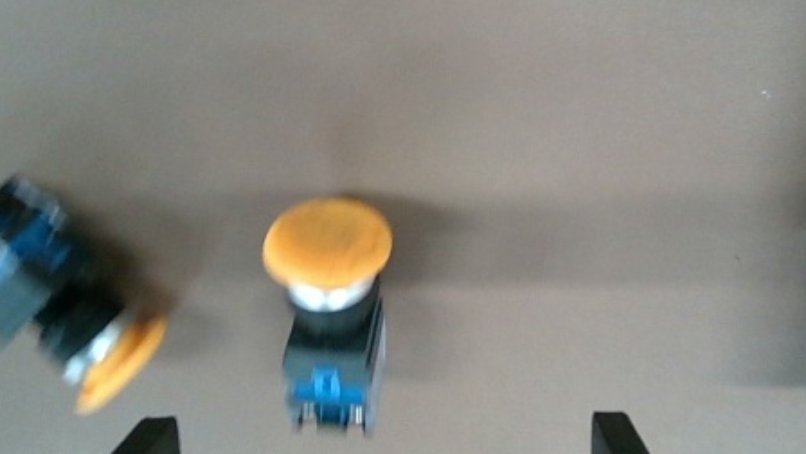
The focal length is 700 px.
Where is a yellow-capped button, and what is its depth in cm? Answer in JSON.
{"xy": [330, 244], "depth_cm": 21.3}
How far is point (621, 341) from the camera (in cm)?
26.0
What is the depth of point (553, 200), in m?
0.235
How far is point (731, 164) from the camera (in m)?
0.224
